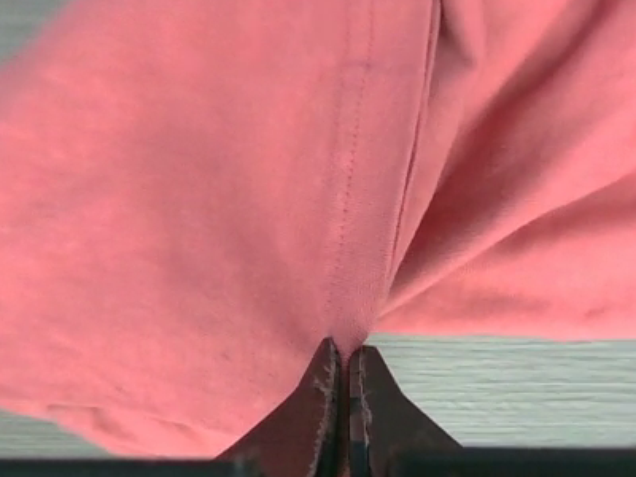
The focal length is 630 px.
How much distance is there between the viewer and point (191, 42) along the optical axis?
0.211m

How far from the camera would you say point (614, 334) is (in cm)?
22.2

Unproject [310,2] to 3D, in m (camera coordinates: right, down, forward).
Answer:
(-0.002, -0.075, 0.204)

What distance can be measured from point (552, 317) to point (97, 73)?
17.8 centimetres

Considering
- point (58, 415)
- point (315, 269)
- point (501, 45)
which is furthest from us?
point (58, 415)

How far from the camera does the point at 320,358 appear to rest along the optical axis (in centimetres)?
12.9

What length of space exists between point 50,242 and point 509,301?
0.165m

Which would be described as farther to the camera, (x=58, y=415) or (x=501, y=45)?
(x=58, y=415)

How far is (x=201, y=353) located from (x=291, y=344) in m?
0.035

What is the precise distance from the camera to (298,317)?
224 mm

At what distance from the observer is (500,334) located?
0.771 ft

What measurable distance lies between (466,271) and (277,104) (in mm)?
87

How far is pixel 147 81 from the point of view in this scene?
21.4 centimetres

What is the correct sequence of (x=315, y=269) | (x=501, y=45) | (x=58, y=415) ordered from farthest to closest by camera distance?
(x=58, y=415) > (x=315, y=269) > (x=501, y=45)

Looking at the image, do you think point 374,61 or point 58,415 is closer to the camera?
point 374,61

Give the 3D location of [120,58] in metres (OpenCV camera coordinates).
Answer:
(-0.064, -0.058, 0.212)

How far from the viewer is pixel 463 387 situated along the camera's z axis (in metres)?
0.243

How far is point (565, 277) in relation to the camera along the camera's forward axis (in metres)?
0.213

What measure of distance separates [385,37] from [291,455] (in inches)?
6.06

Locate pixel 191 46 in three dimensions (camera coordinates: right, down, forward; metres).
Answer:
(-0.041, -0.062, 0.211)

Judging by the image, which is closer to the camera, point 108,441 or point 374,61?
point 374,61

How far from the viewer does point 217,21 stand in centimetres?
20.9

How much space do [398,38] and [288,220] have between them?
2.75 inches
